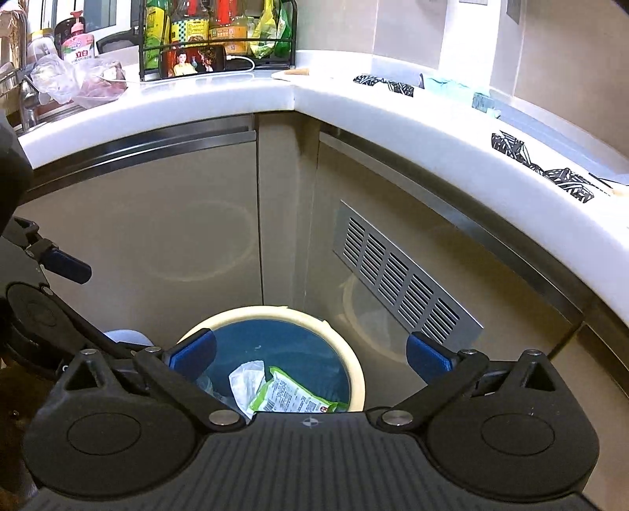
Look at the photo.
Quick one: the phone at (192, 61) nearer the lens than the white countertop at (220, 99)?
no
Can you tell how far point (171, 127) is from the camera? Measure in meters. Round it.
0.28 meters
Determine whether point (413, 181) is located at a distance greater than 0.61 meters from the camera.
no
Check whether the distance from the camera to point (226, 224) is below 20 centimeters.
no
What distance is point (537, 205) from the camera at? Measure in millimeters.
147 millimeters
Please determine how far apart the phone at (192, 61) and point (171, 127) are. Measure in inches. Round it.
17 inches
